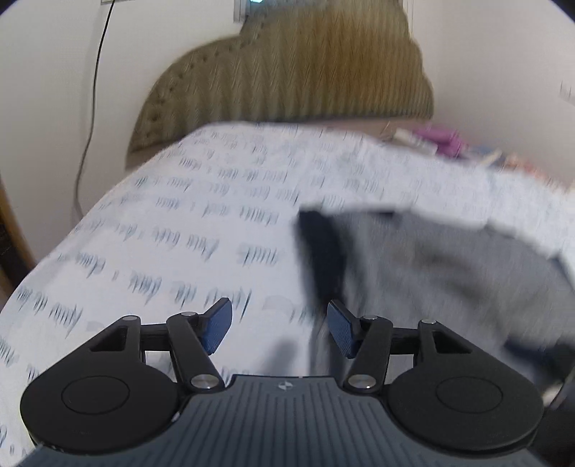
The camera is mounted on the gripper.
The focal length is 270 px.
### Let me know the depth of pixel x=268, y=96. Answer in cm. Answer in JSON.
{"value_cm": 85}

### I need the actual distance from pixel x=114, y=213 to pixel x=339, y=93, not the on-screen one. Answer in cm. Answer in JSON.
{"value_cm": 109}

### Find the distance between pixel x=412, y=115 and the camera. Answer in cm. Answer in JSON.
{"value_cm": 157}

### Checking: how far is pixel x=450, y=299 from my camera right now, in cm? Answer in JSON.
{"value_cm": 23}

### What's the straight distance from pixel x=268, y=96 over to pixel x=193, y=126, in cm? Answer in JSON.
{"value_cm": 30}

### Based on this photo, what's the distance between pixel x=412, y=115 and pixel x=391, y=300, in cm? Answer in JSON.
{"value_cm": 182}

### distance from camera to pixel x=339, y=93, in cm? Answer in JSON.
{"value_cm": 106}

### So which is further, pixel x=114, y=213 or pixel x=391, y=300? Answer in JSON.
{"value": "pixel x=114, y=213"}

